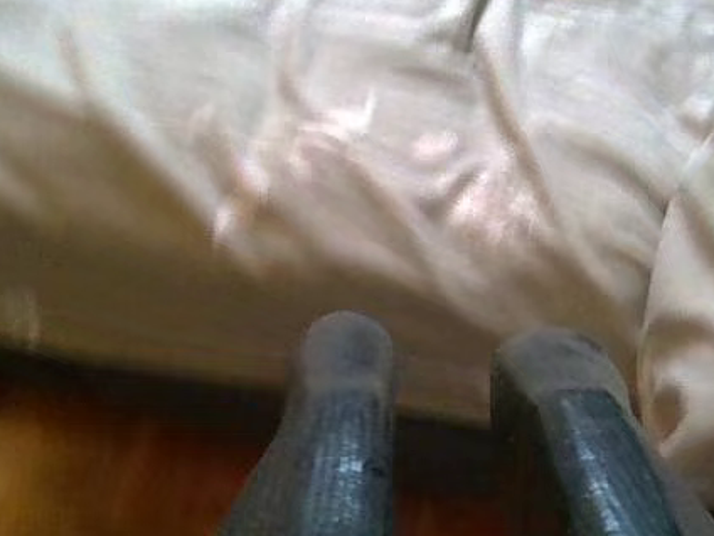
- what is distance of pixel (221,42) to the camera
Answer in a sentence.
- The distance from the camera to pixel (221,42) is 18.6 in.
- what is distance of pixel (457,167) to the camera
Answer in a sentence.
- The distance from the camera to pixel (457,167) is 17.2 in.
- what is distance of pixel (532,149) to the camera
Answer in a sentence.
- The distance from the camera to pixel (532,149) is 17.6 in.
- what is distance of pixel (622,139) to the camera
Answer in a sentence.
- The distance from the camera to pixel (622,139) is 17.8 in.
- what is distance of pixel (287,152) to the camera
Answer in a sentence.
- The distance from the camera to pixel (287,152) is 17.2 in.
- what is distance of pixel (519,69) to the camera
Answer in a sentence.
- The distance from the camera to pixel (519,69) is 19.0 in.
